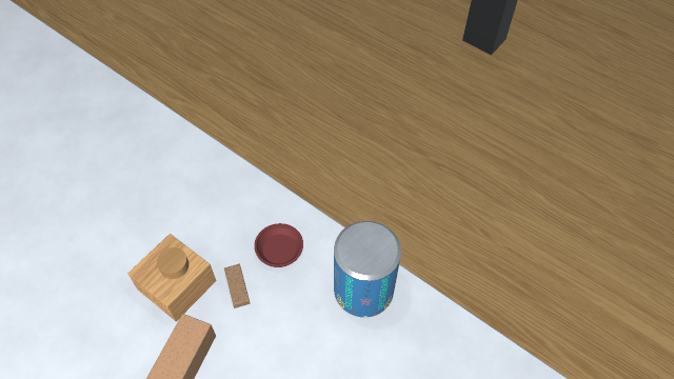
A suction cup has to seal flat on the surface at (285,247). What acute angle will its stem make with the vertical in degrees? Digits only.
0
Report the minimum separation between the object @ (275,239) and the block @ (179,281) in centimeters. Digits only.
5.7
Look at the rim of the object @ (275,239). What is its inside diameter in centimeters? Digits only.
5.7
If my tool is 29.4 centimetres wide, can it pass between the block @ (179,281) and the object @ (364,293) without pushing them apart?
no
